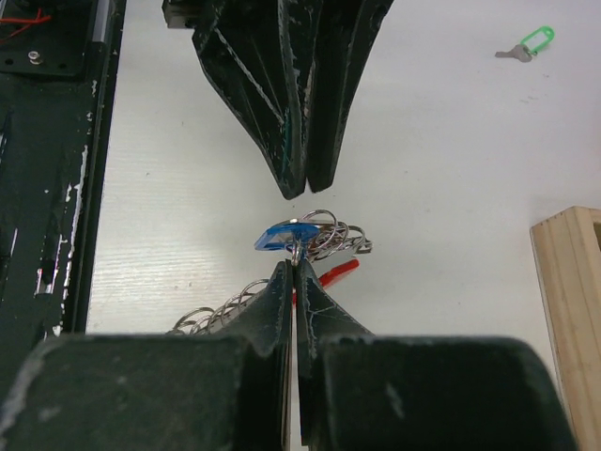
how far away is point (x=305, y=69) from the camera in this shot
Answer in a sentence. The camera sees point (x=305, y=69) at a depth of 5.4 in.
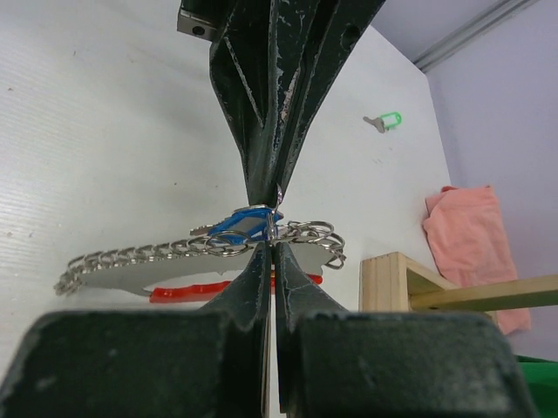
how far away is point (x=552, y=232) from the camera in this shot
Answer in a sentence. The camera sees point (x=552, y=232) at a depth of 21.1 in.
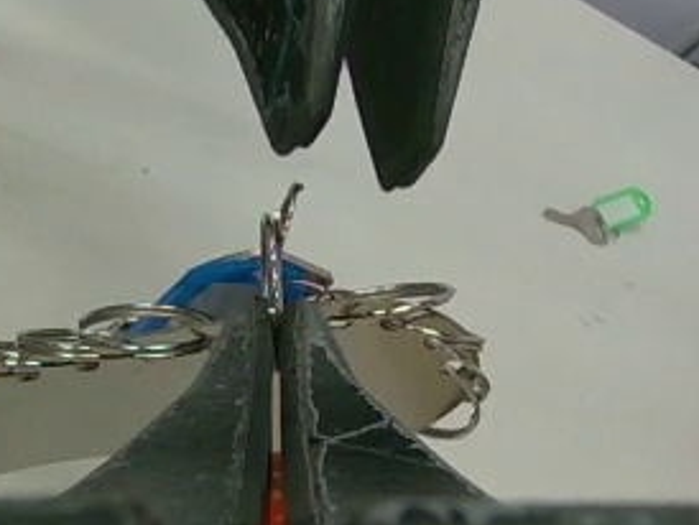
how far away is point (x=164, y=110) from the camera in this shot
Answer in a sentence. The camera sees point (x=164, y=110) at a depth of 17.9 in.
